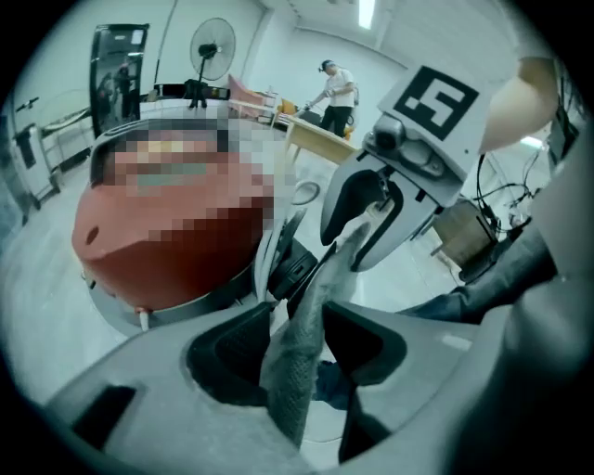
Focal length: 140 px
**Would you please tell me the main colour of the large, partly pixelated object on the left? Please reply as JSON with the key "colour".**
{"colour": "red"}

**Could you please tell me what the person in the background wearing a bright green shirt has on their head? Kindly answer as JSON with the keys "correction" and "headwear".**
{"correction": "The person's shirt is white, not bright green.", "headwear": "a dark cap or similar headgear"}

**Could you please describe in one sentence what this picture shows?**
This is a fisheye view of a bright indoor workspace where grey and black gripper jaws hold a long greyish item, with a large, partly pixelated object to the left and a person standing near a table in the background.

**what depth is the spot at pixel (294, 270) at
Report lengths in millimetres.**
Its depth is about 116 millimetres.

